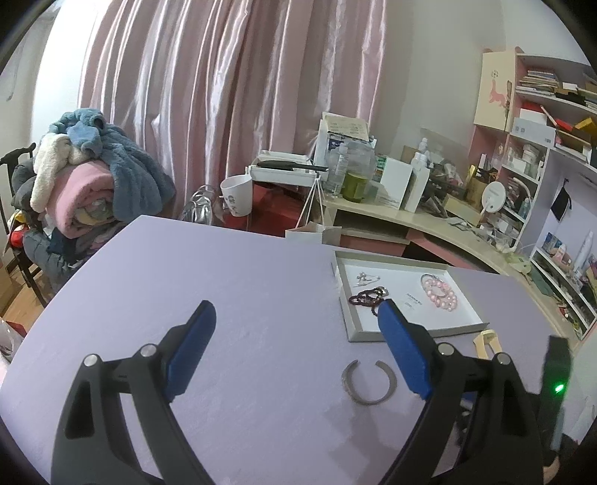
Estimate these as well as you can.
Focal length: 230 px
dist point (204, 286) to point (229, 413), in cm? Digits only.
19.9
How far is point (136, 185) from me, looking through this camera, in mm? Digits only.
701
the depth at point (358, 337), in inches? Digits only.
10.9
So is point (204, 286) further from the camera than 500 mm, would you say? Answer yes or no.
no
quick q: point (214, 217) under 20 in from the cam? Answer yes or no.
no
